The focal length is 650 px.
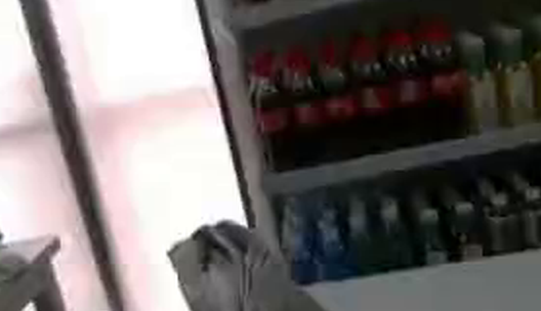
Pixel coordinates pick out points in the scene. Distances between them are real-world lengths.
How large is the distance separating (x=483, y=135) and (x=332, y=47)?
0.368m

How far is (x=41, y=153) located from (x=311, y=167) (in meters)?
1.135

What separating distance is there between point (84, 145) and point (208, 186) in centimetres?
42.7

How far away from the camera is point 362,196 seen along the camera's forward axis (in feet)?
5.130

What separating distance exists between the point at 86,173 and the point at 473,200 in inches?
47.95

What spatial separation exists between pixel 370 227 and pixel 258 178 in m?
0.269

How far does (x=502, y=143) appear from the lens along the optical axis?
1.359m

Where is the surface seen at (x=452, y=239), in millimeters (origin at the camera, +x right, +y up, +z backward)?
(389, -184, -1437)

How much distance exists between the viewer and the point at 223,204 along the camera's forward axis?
2094 mm

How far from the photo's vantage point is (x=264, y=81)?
1414 millimetres

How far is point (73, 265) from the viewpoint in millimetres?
2192

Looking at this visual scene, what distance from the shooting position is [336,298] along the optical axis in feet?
2.103

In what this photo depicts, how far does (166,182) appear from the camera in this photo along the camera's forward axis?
6.879ft

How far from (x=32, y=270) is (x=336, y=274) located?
0.694m

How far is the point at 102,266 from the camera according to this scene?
2136 mm

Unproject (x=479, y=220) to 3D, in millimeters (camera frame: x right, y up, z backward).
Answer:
(441, -140, -1423)

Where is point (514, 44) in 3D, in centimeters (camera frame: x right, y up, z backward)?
(48.1, 21.9, -135.6)

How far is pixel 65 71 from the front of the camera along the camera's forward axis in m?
2.030
